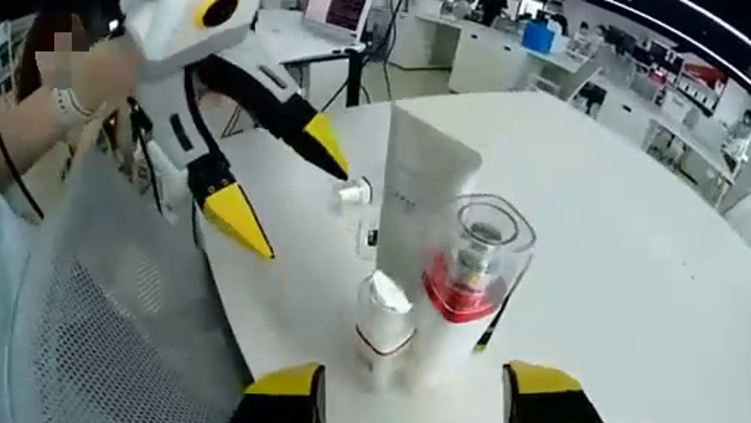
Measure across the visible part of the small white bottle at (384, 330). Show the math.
Physical size ≈ 3.4 cm
Endpoints: (355, 330), (414, 330)
Size in the image = 414 − 355 = 59 px
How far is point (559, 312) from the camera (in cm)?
30.3
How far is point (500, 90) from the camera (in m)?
2.487
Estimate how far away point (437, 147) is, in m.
0.141
